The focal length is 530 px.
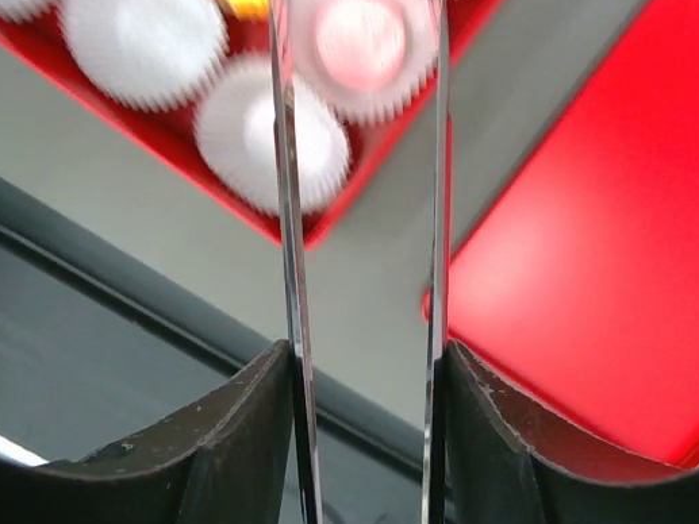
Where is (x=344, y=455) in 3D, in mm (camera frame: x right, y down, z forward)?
(-3, 124, 335)

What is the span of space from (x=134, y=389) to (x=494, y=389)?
0.287 m

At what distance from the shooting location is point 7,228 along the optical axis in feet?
1.070

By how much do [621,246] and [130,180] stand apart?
0.915 ft

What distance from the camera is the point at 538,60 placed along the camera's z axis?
27.1 centimetres

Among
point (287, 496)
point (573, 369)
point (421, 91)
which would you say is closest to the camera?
point (421, 91)

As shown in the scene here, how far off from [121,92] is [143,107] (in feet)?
0.039

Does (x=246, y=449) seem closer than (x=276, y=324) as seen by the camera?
Yes

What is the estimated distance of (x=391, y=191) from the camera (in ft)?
0.964

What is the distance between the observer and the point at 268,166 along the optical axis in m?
0.281

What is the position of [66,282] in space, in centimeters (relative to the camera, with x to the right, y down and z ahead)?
(-16.9, 1.3, 32.5)

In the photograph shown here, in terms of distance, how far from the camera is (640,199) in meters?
0.280

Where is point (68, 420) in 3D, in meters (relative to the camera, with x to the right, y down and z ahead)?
(-0.178, 0.101, 0.340)

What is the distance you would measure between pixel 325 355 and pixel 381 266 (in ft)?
0.217

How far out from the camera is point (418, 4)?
24.8 cm

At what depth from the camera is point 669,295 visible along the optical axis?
0.291m

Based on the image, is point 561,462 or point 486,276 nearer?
point 561,462

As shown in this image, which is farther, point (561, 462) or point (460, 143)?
point (460, 143)

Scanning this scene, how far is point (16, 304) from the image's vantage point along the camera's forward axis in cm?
32.7

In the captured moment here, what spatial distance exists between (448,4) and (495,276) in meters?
0.144

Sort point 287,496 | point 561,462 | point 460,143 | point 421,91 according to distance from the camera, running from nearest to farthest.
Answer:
point 561,462
point 421,91
point 460,143
point 287,496

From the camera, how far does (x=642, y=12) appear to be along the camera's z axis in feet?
0.850

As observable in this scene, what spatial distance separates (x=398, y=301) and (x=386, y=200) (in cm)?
6.0
